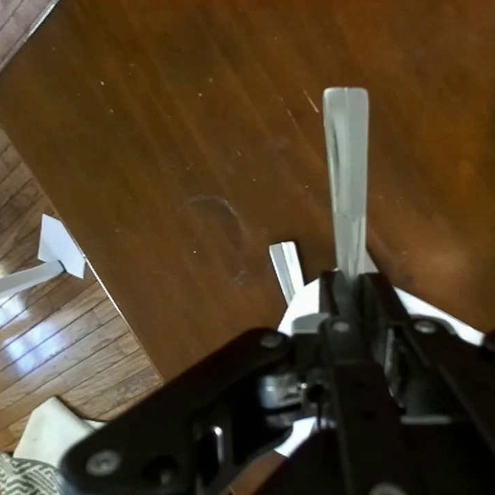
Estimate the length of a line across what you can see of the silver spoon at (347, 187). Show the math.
Actual size ≈ 6.1 cm
Endpoints: (345, 87), (350, 280)
Apparent size = √((350 - 345)² + (280 - 87)²) = 193 px
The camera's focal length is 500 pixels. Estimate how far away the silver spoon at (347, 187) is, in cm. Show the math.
Depth = focal length × actual size / apparent size = 500 × 6.1 / 193 = 15.8 cm
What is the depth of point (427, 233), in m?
0.30
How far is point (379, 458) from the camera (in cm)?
7.5
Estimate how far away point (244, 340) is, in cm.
11.9
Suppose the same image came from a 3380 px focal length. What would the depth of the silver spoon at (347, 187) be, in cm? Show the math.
Depth = focal length × actual size / apparent size = 3380 × 6.1 / 193 = 106.8 cm
